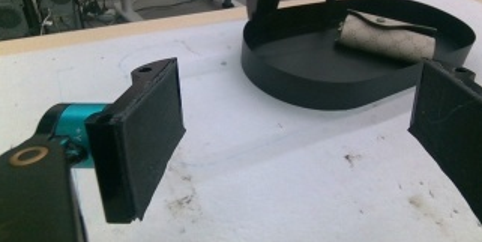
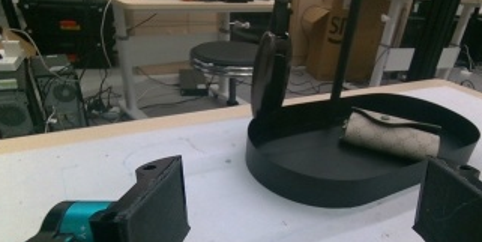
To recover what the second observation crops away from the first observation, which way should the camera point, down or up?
Down
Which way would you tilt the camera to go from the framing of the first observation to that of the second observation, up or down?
Up
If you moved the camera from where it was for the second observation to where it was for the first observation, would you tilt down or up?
Down
